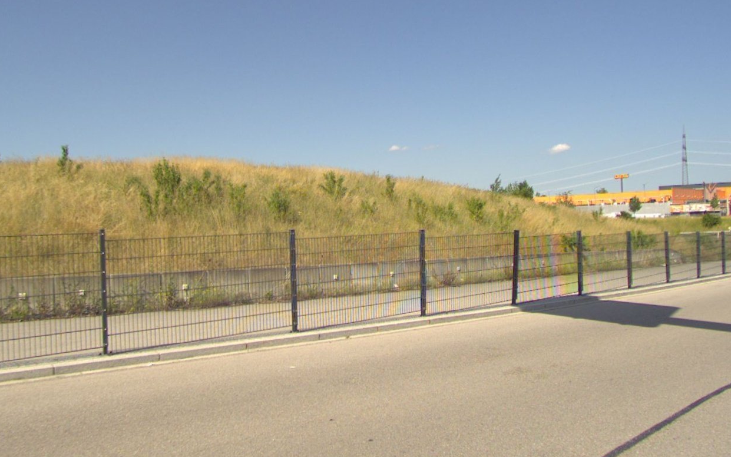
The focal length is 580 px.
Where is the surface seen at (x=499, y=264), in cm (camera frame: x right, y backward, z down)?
(423, -1929, 110)

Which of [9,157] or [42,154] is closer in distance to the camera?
[9,157]

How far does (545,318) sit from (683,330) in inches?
74.6

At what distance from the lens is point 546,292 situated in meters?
14.1

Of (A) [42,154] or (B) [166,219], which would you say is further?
(A) [42,154]

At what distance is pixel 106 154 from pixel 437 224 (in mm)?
15569

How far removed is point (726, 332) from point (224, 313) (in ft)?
25.7

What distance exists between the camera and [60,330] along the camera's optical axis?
8.34 meters

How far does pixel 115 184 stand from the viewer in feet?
70.2

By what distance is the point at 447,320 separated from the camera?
9.48 meters

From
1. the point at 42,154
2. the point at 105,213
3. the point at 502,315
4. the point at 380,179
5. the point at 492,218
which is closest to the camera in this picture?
the point at 502,315

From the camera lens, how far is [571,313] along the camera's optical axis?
10508 mm

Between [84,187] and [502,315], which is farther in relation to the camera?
[84,187]

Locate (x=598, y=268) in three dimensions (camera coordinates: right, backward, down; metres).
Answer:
(8.88, -23.75, 1.48)

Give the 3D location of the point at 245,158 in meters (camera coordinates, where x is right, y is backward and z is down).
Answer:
(-6.95, -33.22, -3.89)

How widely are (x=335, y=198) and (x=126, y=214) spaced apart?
10222 millimetres

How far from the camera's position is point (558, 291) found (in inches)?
573

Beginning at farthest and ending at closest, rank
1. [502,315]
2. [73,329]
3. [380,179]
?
[380,179]
[502,315]
[73,329]

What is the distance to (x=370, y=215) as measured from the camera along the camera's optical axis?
25.0 meters

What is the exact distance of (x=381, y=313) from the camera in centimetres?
1040

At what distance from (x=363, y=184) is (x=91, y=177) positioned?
14.7m

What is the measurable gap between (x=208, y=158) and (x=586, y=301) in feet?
69.0

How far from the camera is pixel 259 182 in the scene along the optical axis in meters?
27.4
